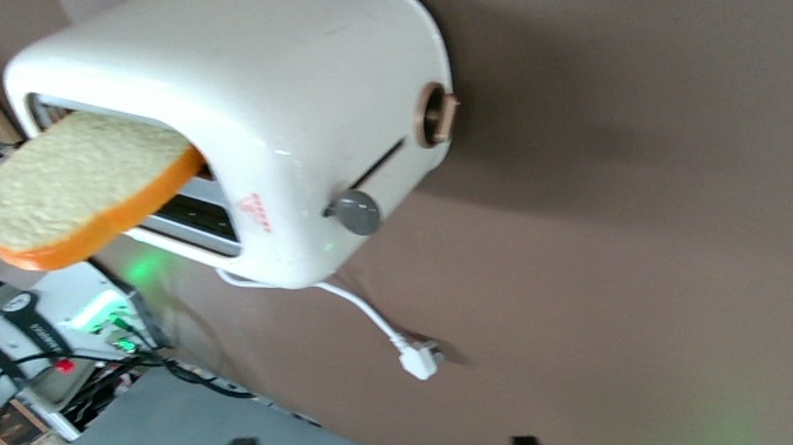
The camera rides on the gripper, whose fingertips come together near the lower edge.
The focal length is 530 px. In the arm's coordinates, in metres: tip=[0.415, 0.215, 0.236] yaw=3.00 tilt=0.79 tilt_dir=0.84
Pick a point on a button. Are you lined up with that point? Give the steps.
Button: at (353, 212)
Going straight down, the gripper lands at: (608, 95)
Offset right in the image ~ -0.078 m
Offset up in the image ~ -0.010 m
Image right, in the arm's axes = (cos(yaw), sin(yaw)) = (cos(3.00), sin(3.00)) = (-0.990, 0.141)
Image up, in the arm's axes = (-sin(yaw), cos(yaw)) = (-0.141, -0.990)
Move = offset right * image right + offset up * image up = -0.078 * (-0.990, 0.141) + (-0.010) * (-0.141, -0.990) = (0.079, -0.001) m
Target = tip + move = (0.415, 0.215) + (0.079, -0.001) = (0.494, 0.214) m
Length of the move = sqrt(0.079**2 + (-0.001)**2) = 0.079 m
Lined up (within 0.02 m)? 0.079 >= 0.02, so no
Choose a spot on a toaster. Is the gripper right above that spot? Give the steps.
Toaster: at (293, 94)
Going straight down, the gripper lands at: (608, 95)
Offset right in the image ~ -0.115 m
Offset up in the image ~ 0.035 m
Image right, in the arm's axes = (cos(yaw), sin(yaw)) = (cos(3.00), sin(3.00)) = (-0.990, 0.141)
Image up, in the arm's axes = (-sin(yaw), cos(yaw)) = (-0.141, -0.990)
Move = offset right * image right + offset up * image up = -0.115 * (-0.990, 0.141) + 0.035 * (-0.141, -0.990) = (0.109, -0.051) m
Target = tip + move = (0.415, 0.215) + (0.109, -0.051) = (0.524, 0.164) m
Length of the move = sqrt(0.109**2 + (-0.051)**2) = 0.120 m
Lined up (within 0.02 m)? 0.120 >= 0.02, so no
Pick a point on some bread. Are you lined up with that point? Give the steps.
Bread: at (79, 190)
Going straight down, the gripper lands at: (608, 95)
Offset right in the image ~ -0.205 m
Offset up in the image ~ -0.005 m
Image right, in the arm's axes = (cos(yaw), sin(yaw)) = (cos(3.00), sin(3.00)) = (-0.990, 0.141)
Image up, in the arm's axes = (-sin(yaw), cos(yaw)) = (-0.141, -0.990)
Move = offset right * image right + offset up * image up = -0.205 * (-0.990, 0.141) + (-0.005) * (-0.141, -0.990) = (0.204, -0.024) m
Target = tip + move = (0.415, 0.215) + (0.204, -0.024) = (0.619, 0.191) m
Length of the move = sqrt(0.204**2 + (-0.024)**2) = 0.205 m
Lined up (within 0.02 m)? 0.205 >= 0.02, so no
